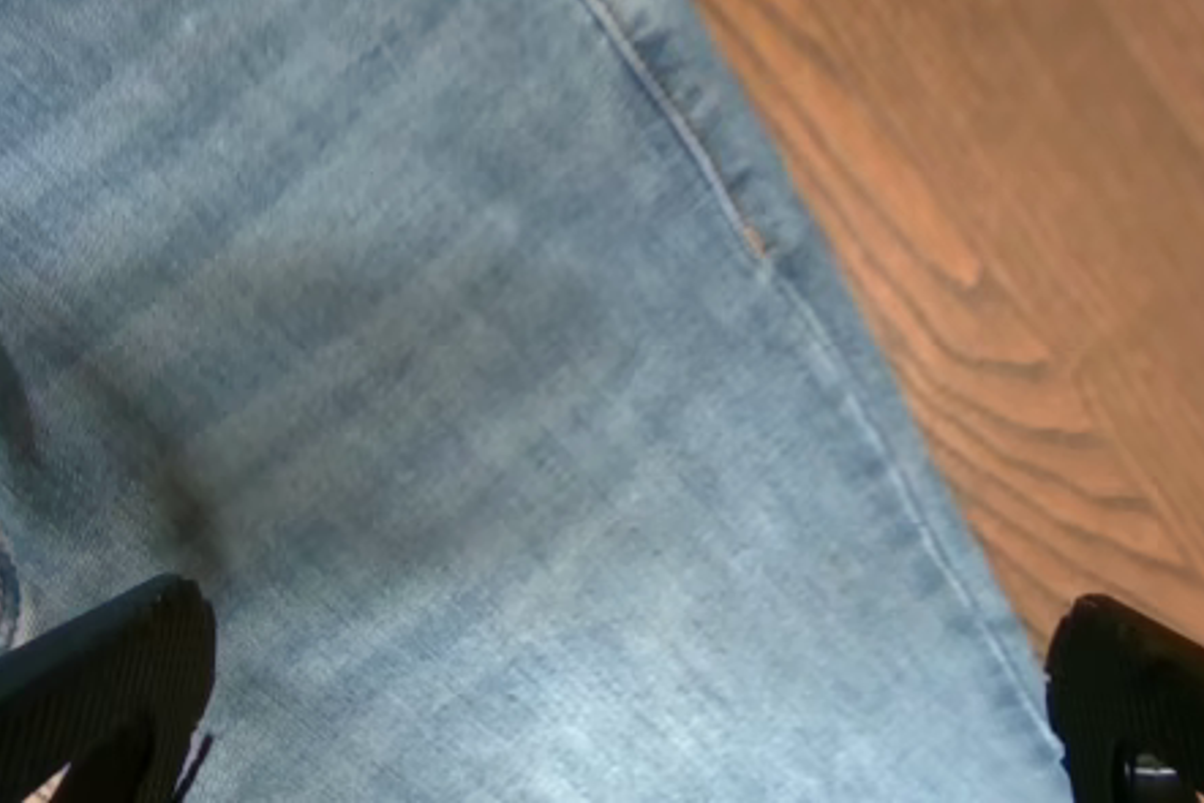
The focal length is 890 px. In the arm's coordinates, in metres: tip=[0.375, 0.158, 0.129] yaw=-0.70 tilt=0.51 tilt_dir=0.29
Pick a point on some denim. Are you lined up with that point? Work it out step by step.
Denim: at (303, 295)
Going straight down, the gripper lands at: (481, 435)
Gap right in the picture ~ -0.040 m
Gap up in the picture ~ 0.034 m
Picture right, in the arm's axes = (cos(yaw), sin(yaw)) = (cos(-0.70), sin(-0.70)) = (0.765, -0.644)
Picture up, in the arm's axes = (-sin(yaw), cos(yaw)) = (0.644, 0.765)
Move = gap right * picture right + gap up * picture up = -0.040 * (0.765, -0.644) + 0.034 * (0.644, 0.765) = (-0.009, 0.052) m
New position = tip + move = (0.375, 0.158) + (-0.009, 0.052) = (0.366, 0.210) m
Distance to move = sqrt((-0.009)**2 + 0.052**2) = 0.053 m
Lined up (within 0.02 m)? 0.053 >= 0.02, so no
